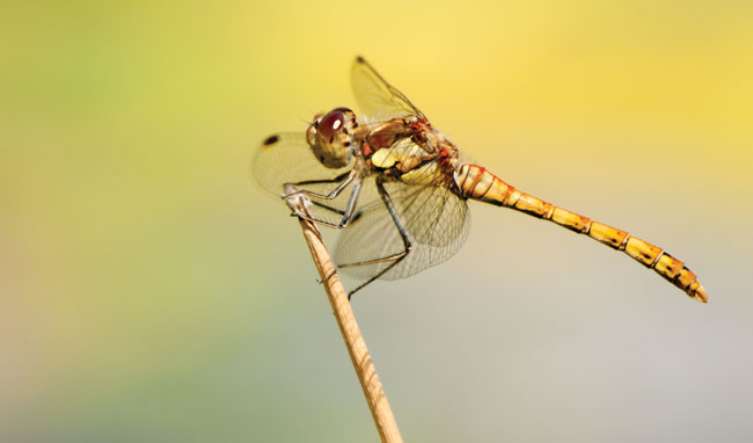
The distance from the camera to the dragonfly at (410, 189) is 8 cm.
